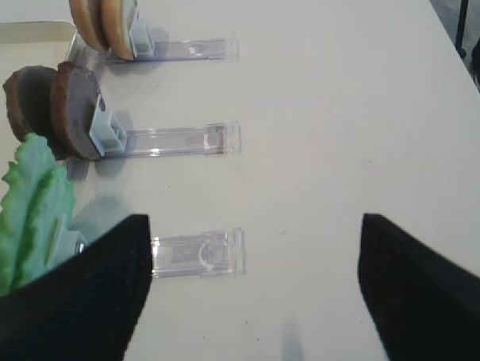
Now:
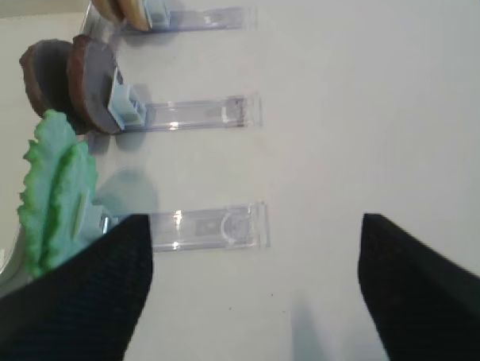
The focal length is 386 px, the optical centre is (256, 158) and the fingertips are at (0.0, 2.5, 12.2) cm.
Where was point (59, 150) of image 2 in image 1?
[38, 173]
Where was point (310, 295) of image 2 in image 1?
[289, 320]
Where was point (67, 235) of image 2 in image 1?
[40, 260]
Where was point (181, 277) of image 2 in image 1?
[155, 305]
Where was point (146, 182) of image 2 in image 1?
[123, 208]
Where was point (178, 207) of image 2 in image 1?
[156, 233]
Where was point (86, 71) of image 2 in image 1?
[69, 96]
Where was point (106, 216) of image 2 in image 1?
[81, 242]
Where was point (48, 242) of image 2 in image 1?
[21, 265]
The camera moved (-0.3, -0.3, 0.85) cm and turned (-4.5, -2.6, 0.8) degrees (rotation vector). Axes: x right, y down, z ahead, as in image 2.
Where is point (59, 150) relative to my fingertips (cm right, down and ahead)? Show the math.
In image 1: (38, 173)
Lens distortion: small
Without the rotation = (38, 173) rotated by (4.5, 2.6, -0.8) degrees = (61, 146)
Disparity in y = 146 − 150 = -4 px, too small to triangulate
Depth by eye ≈ 25.6 cm
Right of the camera ≈ -12.9 cm
Down from the camera ≈ -0.6 cm
From the fingertips = (right, down, depth) − fingertips = (-12.9, -0.6, 25.6) − (0.0, 2.5, 12.2) = (-12.9, -3.1, 13.4) cm
Would the fingertips close on that exact spot? no
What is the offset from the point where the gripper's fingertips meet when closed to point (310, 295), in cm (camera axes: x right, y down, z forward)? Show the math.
In image 1: (289, 320)
Lens distortion: small
Without the rotation = (289, 320) rotated by (4.5, 2.6, -0.8) degrees = (308, 286)
Disparity in y = 286 − 295 = -9 px, too small to triangulate
Depth by eye ≈ 29.7 cm
Right of the camera = (x − centre x) × depth ÷ focal length = (310 − 256) × 29.7 ÷ 386 = 4.2 cm
Down from the camera = (y − centre y) × depth ÷ focal length = (295 − 158) × 29.7 ÷ 386 = 10.5 cm
From the fingertips = (right, down, depth) − fingertips = (4.2, 10.5, 29.7) − (0.0, 2.5, 12.2) = (4.2, 8.0, 17.5) cm
Would the fingertips close on that exact spot? no
